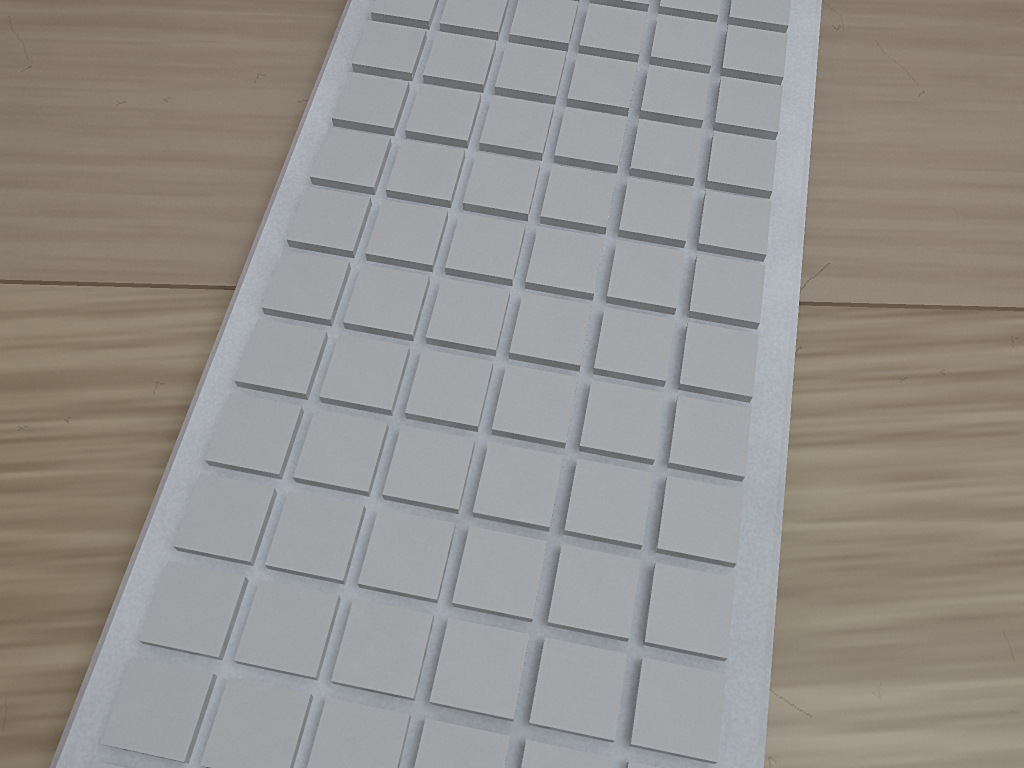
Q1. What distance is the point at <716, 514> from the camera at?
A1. 0.201 meters

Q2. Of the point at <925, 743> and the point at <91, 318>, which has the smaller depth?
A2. the point at <925, 743>

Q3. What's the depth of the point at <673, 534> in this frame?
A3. 0.199 meters

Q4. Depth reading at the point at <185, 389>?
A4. 0.233 meters

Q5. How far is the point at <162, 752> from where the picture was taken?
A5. 0.178 meters

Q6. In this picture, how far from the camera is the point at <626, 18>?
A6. 0.265 meters

